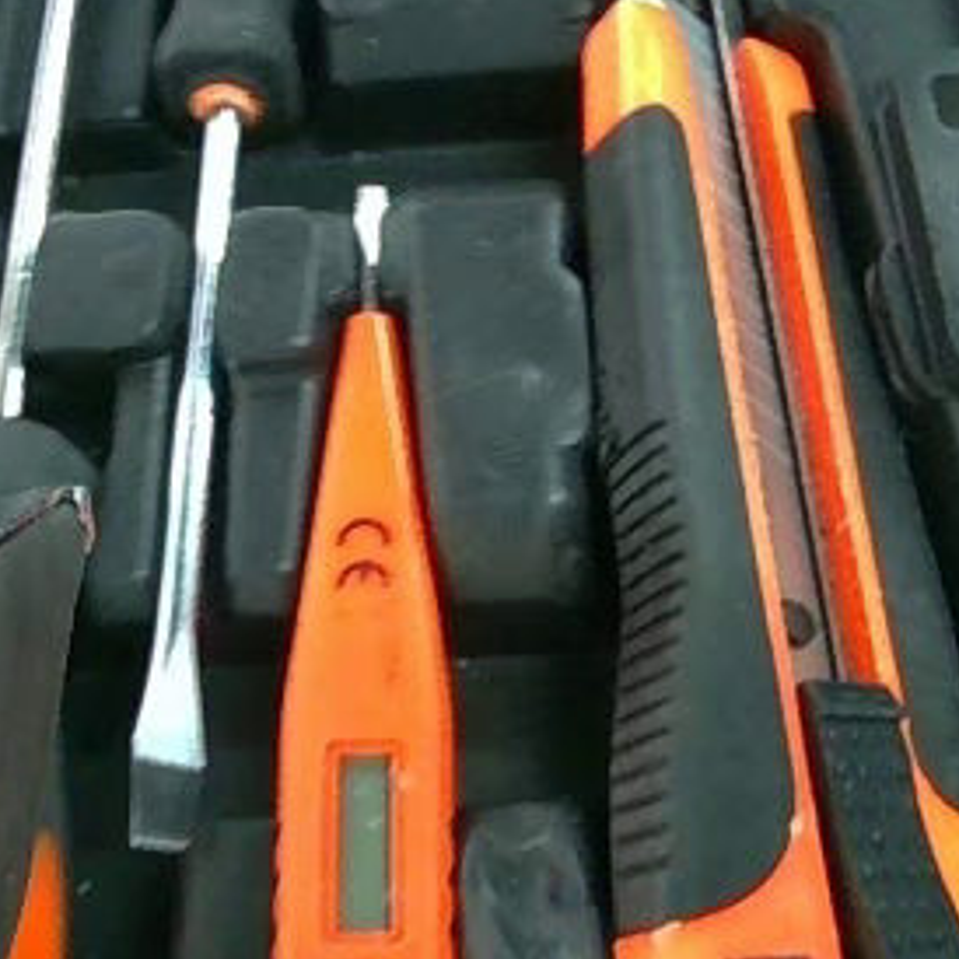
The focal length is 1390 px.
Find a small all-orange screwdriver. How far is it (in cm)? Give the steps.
Position in the image: (365, 740)
Endpoints: (279, 776), (458, 782)
Span in the image = √((458 - 279)² + (782 - 776)²) = 179 px
Actual span ≈ 1.7 cm
Distance = focal length × actual span / span in the image = 1390 × 1.7 / 179 = 13.2 cm
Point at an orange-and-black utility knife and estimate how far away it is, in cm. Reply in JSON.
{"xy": [754, 565], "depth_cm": 12.9}
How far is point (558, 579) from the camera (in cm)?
14.1
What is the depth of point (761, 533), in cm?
13.2
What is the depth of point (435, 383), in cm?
14.9
